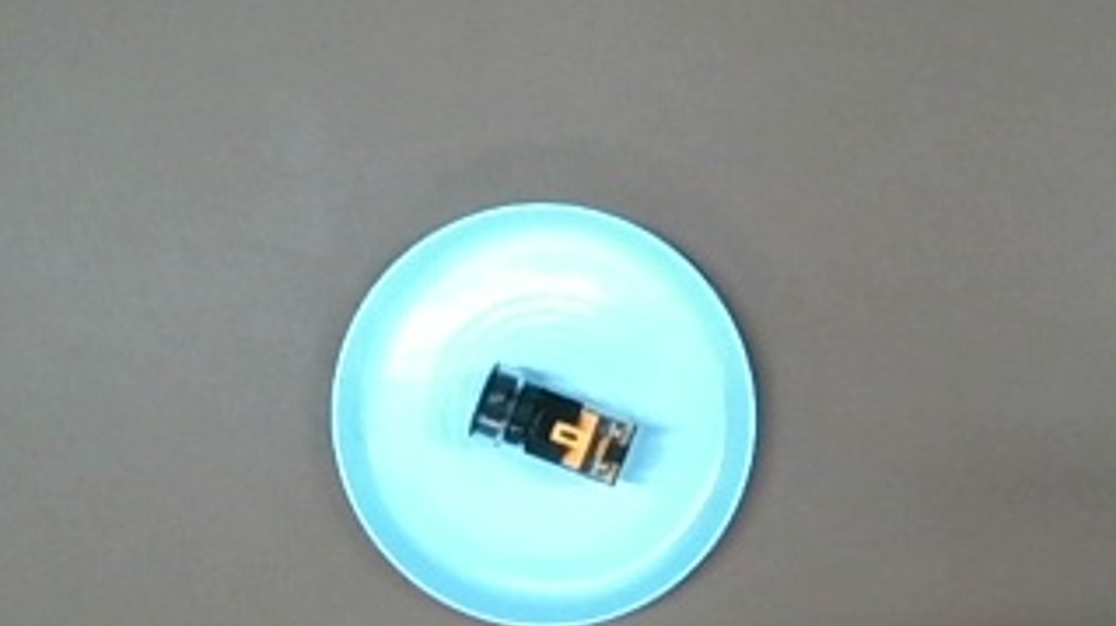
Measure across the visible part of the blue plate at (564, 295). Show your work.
Actual size ≈ 18.4 cm
Edges: (334, 416), (753, 416)
Apparent size = 753 − 334 = 419 px
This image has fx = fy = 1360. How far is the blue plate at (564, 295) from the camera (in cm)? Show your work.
Depth = focal length × actual size ÷ apparent size = 1360 × 18.4 ÷ 419 = 59.7 cm
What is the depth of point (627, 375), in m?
0.60
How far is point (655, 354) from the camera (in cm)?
59.9
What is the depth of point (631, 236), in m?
0.59
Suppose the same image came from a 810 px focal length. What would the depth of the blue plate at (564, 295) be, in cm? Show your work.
Depth = focal length × actual size ÷ apparent size = 810 × 18.4 ÷ 419 = 35.6 cm
